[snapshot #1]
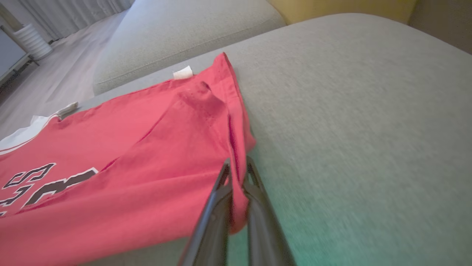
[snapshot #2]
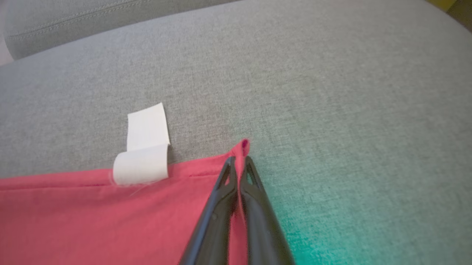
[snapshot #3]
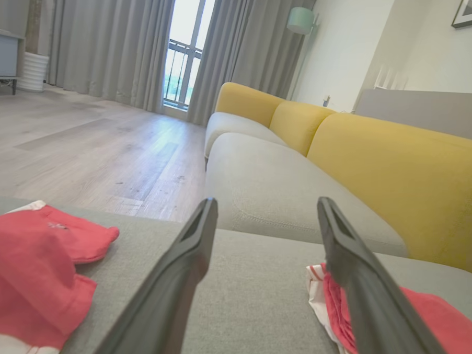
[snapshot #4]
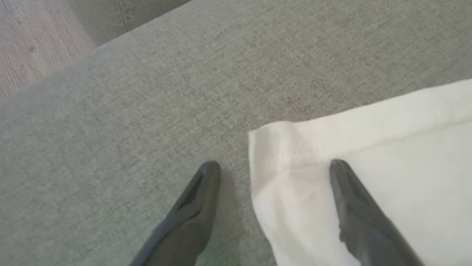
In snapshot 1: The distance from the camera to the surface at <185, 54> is 441 mm.
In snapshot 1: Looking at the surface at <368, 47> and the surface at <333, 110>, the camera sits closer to the surface at <333, 110>.
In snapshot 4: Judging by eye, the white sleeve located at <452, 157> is 97 mm from the camera.
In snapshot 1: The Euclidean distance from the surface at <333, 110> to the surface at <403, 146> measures 60 mm.
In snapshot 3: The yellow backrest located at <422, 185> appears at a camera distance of 746 mm.
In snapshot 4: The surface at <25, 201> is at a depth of 116 mm.
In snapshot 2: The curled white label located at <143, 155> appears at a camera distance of 101 mm.
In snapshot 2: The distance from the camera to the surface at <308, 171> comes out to 103 mm.
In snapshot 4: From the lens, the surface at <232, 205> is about 103 mm away.
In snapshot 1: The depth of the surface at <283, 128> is 167 mm.
